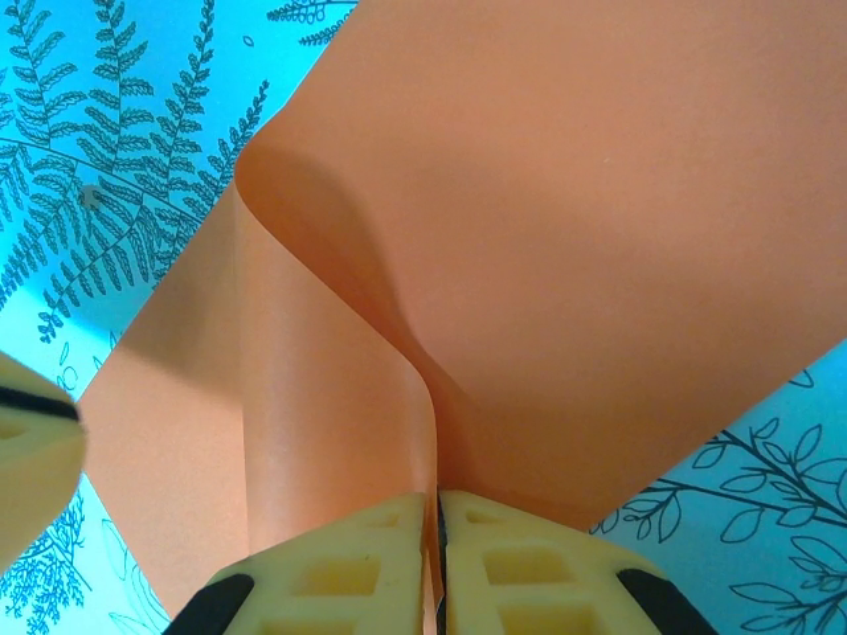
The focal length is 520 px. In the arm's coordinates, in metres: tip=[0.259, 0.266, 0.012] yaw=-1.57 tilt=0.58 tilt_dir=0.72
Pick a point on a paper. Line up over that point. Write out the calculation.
Paper: pixel (596, 265)
Spot straight below the gripper: (437, 510)
Offset right in the image ≈ 0.028 m
Offset up in the image ≈ 0.044 m
Image right, in the arm's axes = (cos(yaw), sin(yaw)) = (cos(-1.57), sin(-1.57)) = (0.001, -1.000)
Image up, in the arm's axes = (-sin(yaw), cos(yaw)) = (1.000, 0.001)
Move = offset right × image right + offset up × image up = 0.028 × (0.001, -1.000) + 0.044 × (1.000, 0.001) = (0.044, -0.028) m
New position = tip + move = (0.259, 0.266) + (0.044, -0.028) = (0.303, 0.238) m
Distance to move = √(0.044² + (-0.028)²) = 0.052 m
Lined up before moving (within 0.02 m)? 0.052 ≥ 0.02, so no
